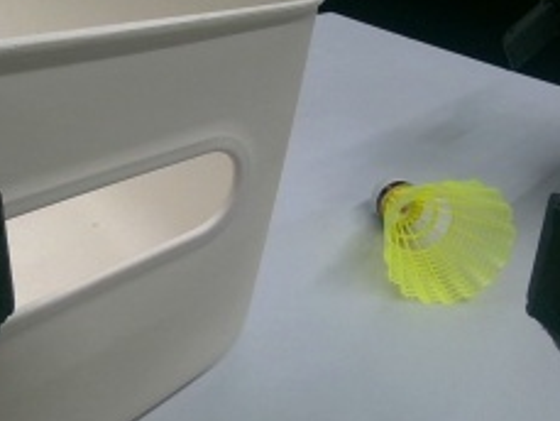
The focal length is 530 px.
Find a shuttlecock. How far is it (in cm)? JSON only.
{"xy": [448, 238], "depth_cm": 28.6}
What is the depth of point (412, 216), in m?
0.298
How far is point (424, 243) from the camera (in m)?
0.293
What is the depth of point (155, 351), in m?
0.174
